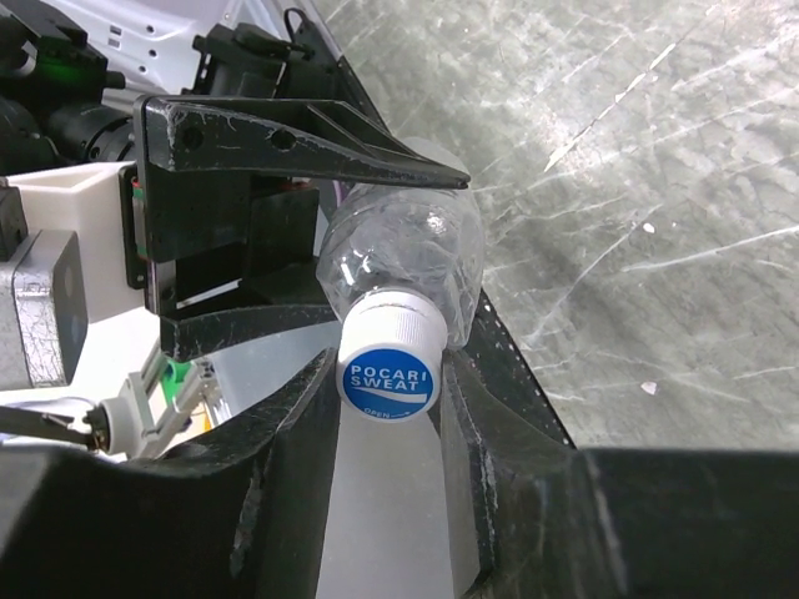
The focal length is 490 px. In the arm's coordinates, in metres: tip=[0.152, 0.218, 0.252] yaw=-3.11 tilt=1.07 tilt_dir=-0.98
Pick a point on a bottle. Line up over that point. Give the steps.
Bottle: at (401, 256)
Going straight down, the gripper lands at: (662, 315)
Offset right in the picture ~ -0.016 m
Offset up in the picture ~ 0.032 m
Picture right, in the arm's axes = (cos(yaw), sin(yaw)) = (cos(-3.11), sin(-3.11)) = (-1.000, -0.032)
Picture up, in the arm's axes = (-sin(yaw), cos(yaw)) = (0.032, -1.000)
Move = offset right * picture right + offset up * picture up = -0.016 * (-1.000, -0.032) + 0.032 * (0.032, -1.000) = (0.017, -0.031) m
Goal = tip + move = (0.152, 0.218) + (0.017, -0.031) = (0.169, 0.187) m
Length of the move = sqrt(0.017**2 + (-0.031)**2) = 0.035 m
Already lined up (within 0.02 m)? 0.035 >= 0.02, so no
